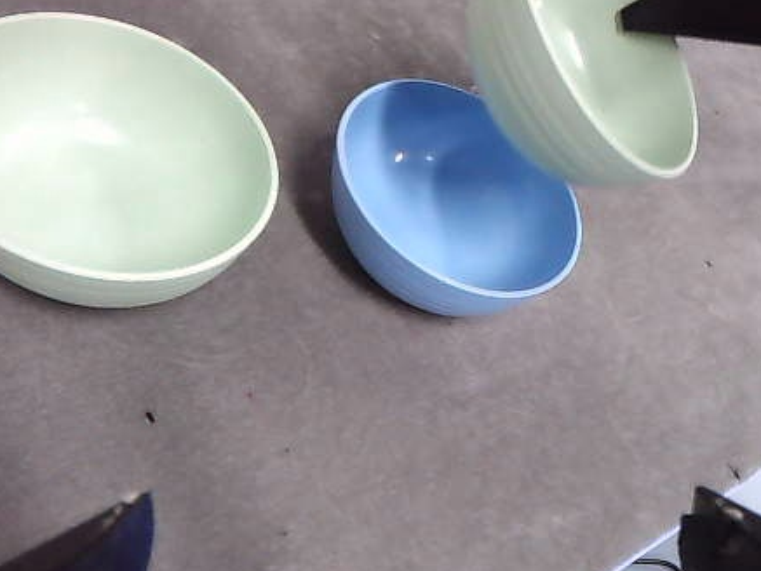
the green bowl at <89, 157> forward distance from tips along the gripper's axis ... 260 millimeters
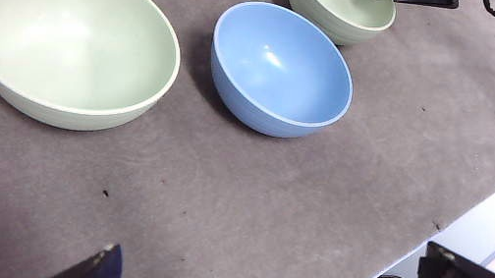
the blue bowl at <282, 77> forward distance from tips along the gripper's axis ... 347 millimeters
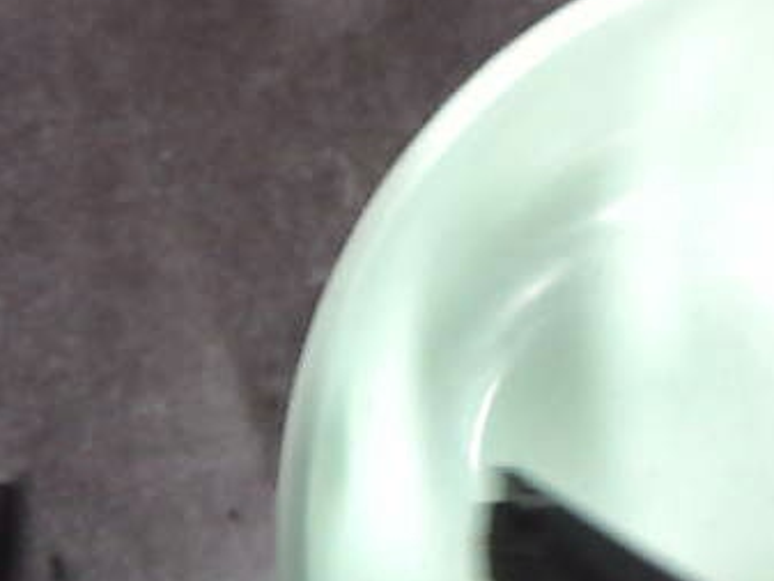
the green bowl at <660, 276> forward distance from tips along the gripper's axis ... 51 millimeters
